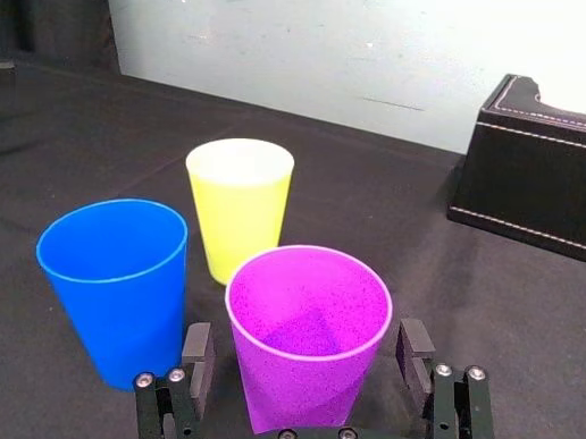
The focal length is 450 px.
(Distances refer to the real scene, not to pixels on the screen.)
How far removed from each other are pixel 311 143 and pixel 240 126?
93 mm

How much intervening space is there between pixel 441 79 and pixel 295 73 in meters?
0.27

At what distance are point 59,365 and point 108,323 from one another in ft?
0.25

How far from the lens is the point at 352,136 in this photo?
0.52 metres

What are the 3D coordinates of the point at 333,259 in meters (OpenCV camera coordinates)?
(0.017, 0.017, 0.196)

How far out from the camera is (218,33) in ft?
2.92

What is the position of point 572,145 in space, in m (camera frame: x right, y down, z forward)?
(0.189, -0.050, 0.308)

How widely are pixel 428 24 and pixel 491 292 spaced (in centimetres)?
52.5

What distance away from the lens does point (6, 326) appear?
25.0 centimetres

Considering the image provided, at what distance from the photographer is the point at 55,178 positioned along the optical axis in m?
0.40

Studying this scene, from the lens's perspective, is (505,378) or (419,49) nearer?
(505,378)

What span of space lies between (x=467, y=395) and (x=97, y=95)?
59.8 centimetres

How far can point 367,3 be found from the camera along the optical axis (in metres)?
0.73

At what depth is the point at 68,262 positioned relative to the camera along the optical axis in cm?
20.6

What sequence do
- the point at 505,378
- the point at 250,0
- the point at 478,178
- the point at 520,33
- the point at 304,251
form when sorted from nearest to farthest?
the point at 304,251
the point at 505,378
the point at 478,178
the point at 520,33
the point at 250,0

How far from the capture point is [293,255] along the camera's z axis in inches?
7.77

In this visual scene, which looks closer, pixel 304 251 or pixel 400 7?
pixel 304 251

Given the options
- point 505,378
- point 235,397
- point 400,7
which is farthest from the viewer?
point 400,7

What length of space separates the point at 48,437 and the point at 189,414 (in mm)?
102

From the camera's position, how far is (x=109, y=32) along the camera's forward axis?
35.00 inches

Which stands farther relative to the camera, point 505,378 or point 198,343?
point 505,378

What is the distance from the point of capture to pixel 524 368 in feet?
0.82

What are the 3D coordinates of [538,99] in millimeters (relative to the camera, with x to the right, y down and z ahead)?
(191, -94, 356)
